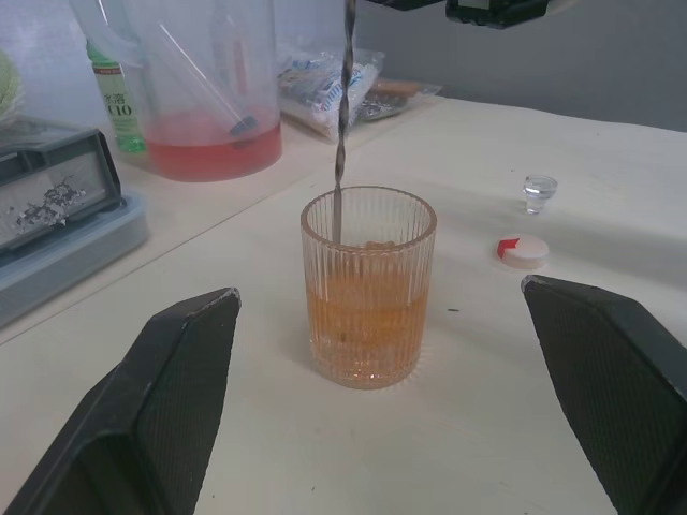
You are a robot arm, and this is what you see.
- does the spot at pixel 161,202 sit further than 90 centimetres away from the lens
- No
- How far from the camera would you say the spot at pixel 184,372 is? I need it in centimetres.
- Approx. 6.8 centimetres
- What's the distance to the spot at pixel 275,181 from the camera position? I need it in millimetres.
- Approx. 459 millimetres
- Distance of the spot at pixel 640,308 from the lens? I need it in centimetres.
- Approx. 7.3 centimetres
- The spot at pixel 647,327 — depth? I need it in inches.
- Approx. 2.7 inches
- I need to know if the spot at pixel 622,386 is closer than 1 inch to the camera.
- No
